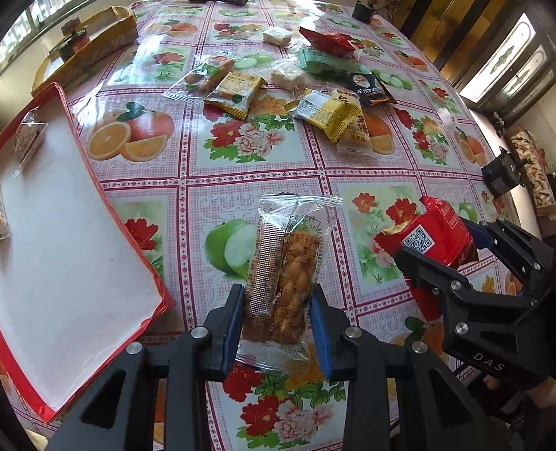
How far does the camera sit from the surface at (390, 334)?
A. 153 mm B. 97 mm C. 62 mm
A

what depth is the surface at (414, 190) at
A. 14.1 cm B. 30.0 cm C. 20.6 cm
C

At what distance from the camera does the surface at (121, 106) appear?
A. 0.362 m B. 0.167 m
B

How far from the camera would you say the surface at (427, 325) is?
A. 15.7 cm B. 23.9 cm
A

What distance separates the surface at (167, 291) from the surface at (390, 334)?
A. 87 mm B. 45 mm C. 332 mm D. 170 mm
D

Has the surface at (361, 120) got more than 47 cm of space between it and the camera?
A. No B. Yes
A

